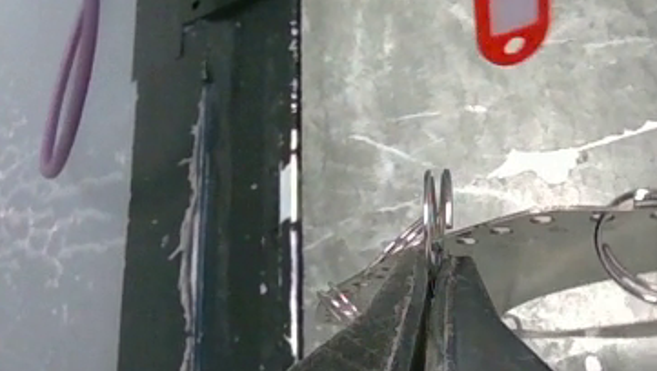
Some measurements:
<question>Is the distance from the camera to the point at [119, 51] smaller than the distance from the camera to the point at [639, 84]?
A. No
B. Yes</question>
<answer>A</answer>
<question>Need the farther of the point at [235, 110] and the point at [528, 330] from the camera.
A. the point at [235, 110]
B. the point at [528, 330]</question>
<answer>A</answer>
<question>how far away is the point at [559, 111] from the camera in this shot
A. 63.3 centimetres
B. 31.0 centimetres</question>
<answer>B</answer>
<question>Give me the range from the camera to the point at [33, 24].
A. 59.8 centimetres
B. 38.3 centimetres
C. 24.5 centimetres</question>
<answer>A</answer>
